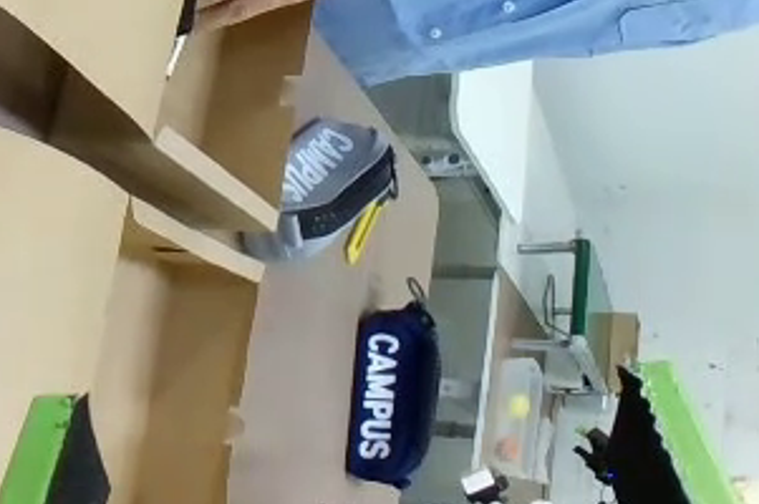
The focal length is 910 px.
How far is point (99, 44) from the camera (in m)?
0.491
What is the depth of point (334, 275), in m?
1.016
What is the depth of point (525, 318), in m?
2.221
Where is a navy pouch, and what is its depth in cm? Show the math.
Position in the image: (387, 396)
Endpoints: (386, 483), (402, 308)
Apparent size = √((402 - 386)² + (483 - 308)²) = 176 px
Physical size ≈ 21.8 cm
Distance = focal length · physical size / apparent size = 910 · 21.8 / 176 = 112.7 cm
